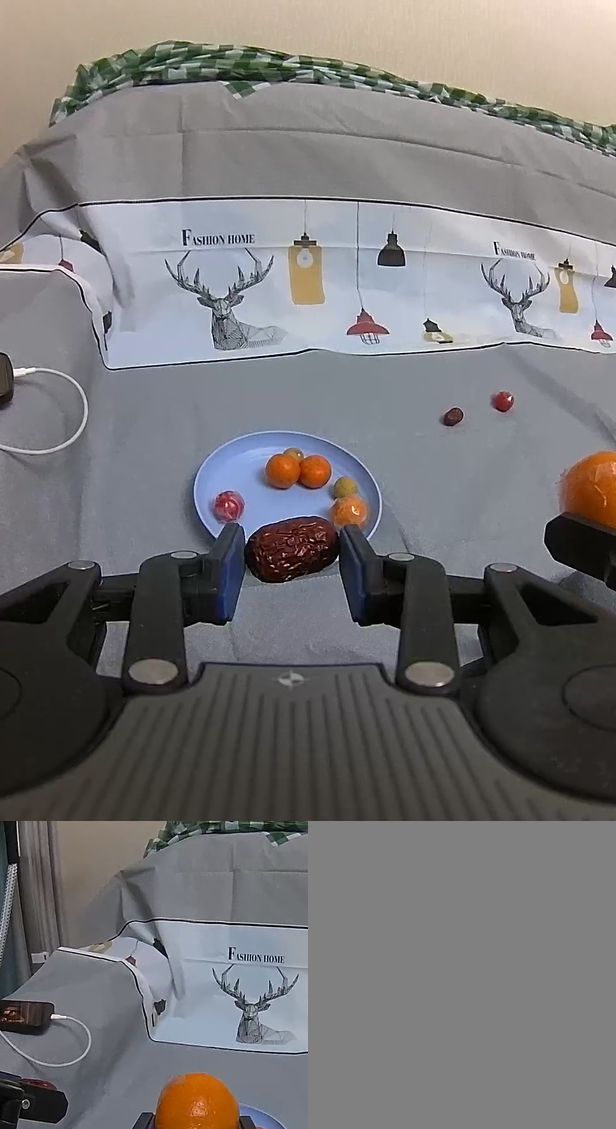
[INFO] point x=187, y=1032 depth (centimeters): 83.5
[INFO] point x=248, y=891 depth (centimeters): 87.2
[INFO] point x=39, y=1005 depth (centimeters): 58.7
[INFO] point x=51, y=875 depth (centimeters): 124.9
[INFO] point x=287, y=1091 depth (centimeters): 61.4
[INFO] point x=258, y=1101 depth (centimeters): 59.6
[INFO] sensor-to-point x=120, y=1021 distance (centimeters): 70.2
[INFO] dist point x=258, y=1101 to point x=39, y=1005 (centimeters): 37.9
